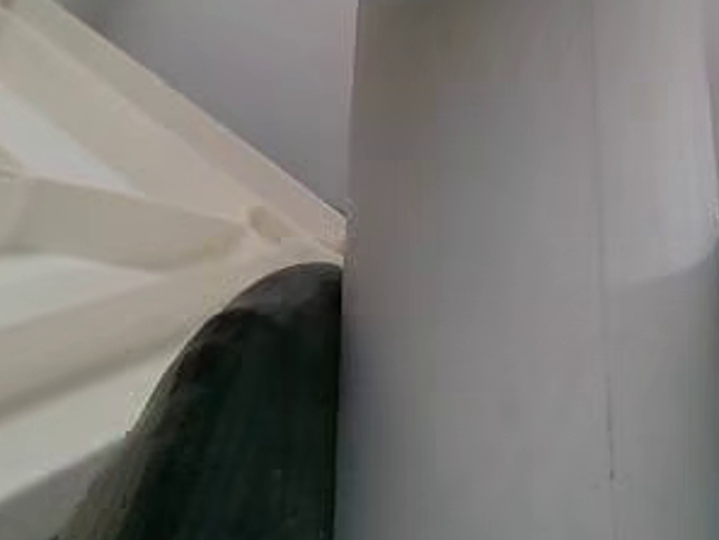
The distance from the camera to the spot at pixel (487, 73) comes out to 3.2 in.
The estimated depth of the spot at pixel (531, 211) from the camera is 3.1 in.
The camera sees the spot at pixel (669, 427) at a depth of 3.0 in.
